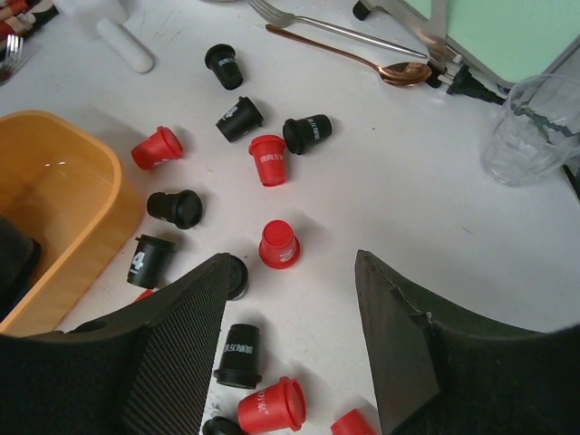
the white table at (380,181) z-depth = 34.2 centimetres
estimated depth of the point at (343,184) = 34.4 centimetres
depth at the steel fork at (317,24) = 43.0 centimetres
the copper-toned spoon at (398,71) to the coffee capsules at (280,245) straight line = 24.3 centimetres
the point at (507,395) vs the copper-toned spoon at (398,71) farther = the copper-toned spoon at (398,71)
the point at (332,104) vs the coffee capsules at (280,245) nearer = the coffee capsules at (280,245)
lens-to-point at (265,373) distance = 28.0 centimetres
